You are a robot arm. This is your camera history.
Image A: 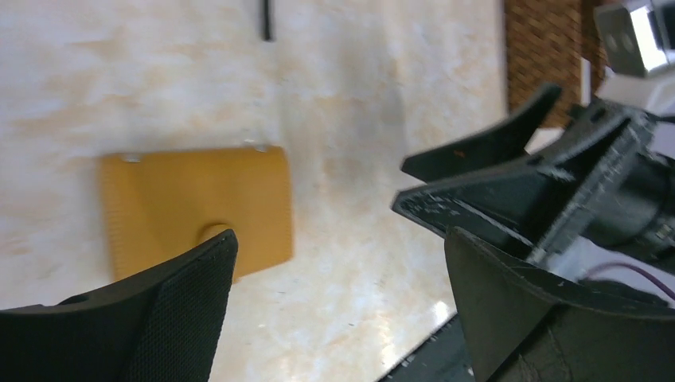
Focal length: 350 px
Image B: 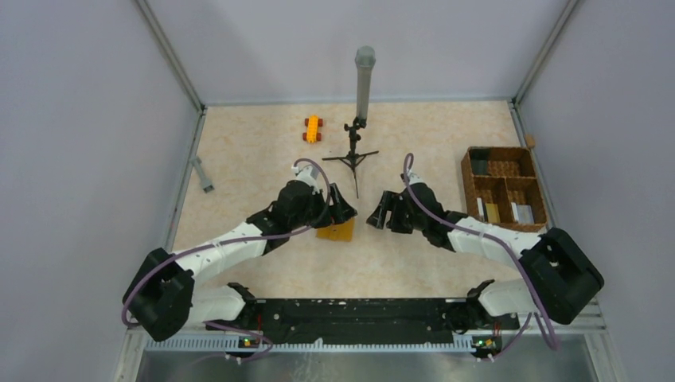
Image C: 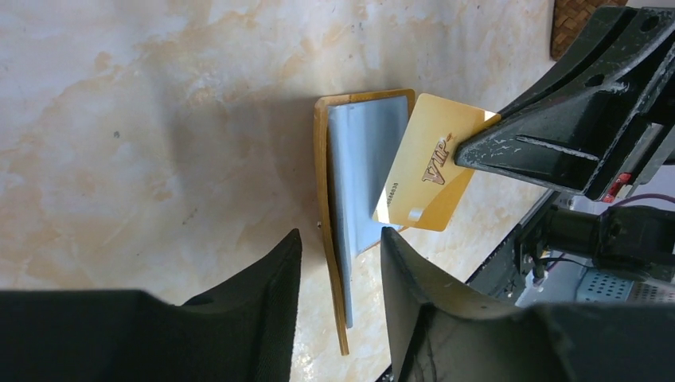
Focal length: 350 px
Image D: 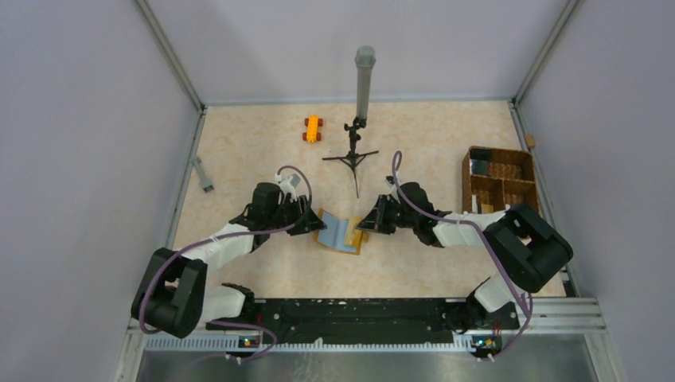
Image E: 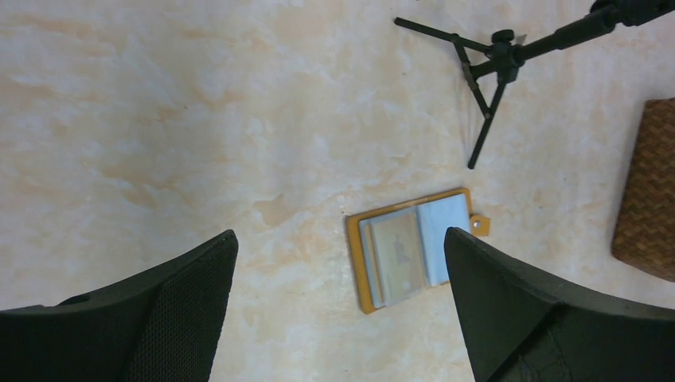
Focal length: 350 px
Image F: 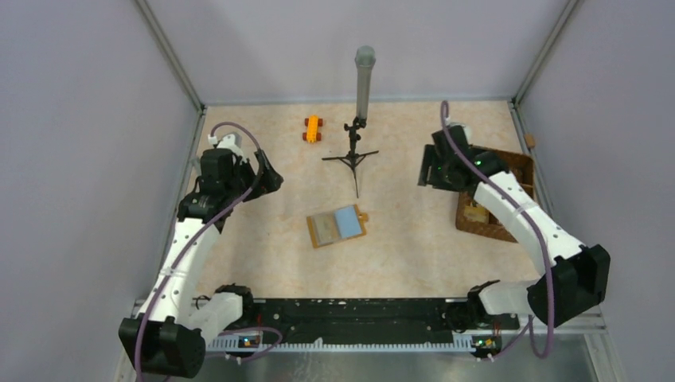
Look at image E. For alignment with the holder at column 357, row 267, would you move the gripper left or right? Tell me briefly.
Confirmed: right.
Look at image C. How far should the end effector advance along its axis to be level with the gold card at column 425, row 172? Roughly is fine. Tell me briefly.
Around 6 cm forward.
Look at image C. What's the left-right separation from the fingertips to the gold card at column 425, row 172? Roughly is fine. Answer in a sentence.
That's 5 cm to the right.
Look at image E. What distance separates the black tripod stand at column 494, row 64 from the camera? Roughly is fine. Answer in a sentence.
It's roughly 35 cm from the lens.
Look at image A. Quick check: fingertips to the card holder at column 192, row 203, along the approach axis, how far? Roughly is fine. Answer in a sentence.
The card holder at column 192, row 203 is 4 cm ahead.
